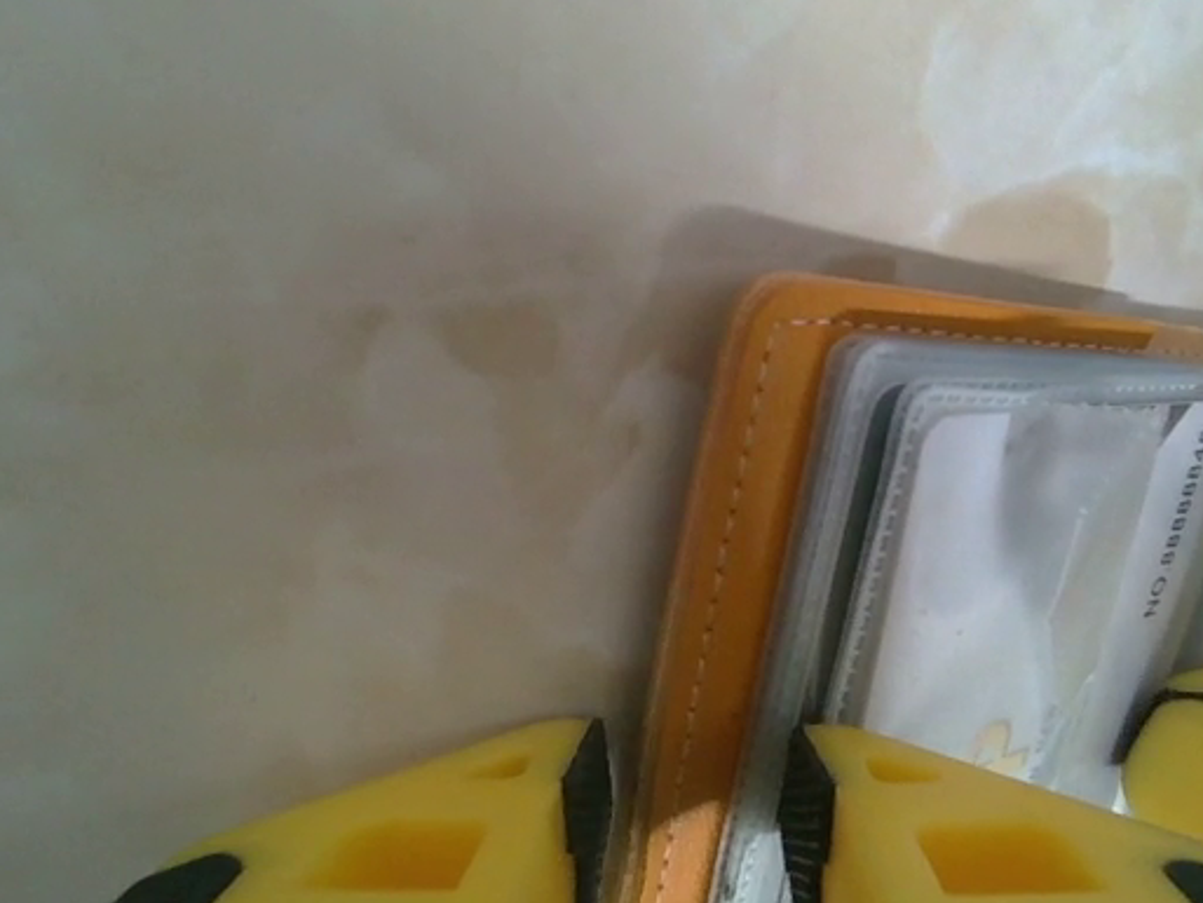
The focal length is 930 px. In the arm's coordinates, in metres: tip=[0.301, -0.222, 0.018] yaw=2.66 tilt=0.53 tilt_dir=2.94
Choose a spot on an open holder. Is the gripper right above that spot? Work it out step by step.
Open holder: at (709, 561)
Spot straight below the gripper: (700, 764)
Error right in the image ≈ 0.000 m
Error up in the image ≈ 0.023 m
Image right, in the arm's axes = (cos(yaw), sin(yaw)) = (cos(2.66), sin(2.66)) = (-0.886, 0.463)
Image up, in the arm's axes = (-sin(yaw), cos(yaw)) = (-0.463, -0.886)
Move = error right · image right + error up · image up = 0.000 · (-0.886, 0.463) + 0.023 · (-0.463, -0.886) = (-0.011, -0.020) m
Target = tip + move = (0.301, -0.222) + (-0.011, -0.020) = (0.290, -0.242) m
Distance to move = √((-0.011)² + (-0.020)²) = 0.023 m
Lined up (within 0.02 m)? 0.023 ≥ 0.02, so no
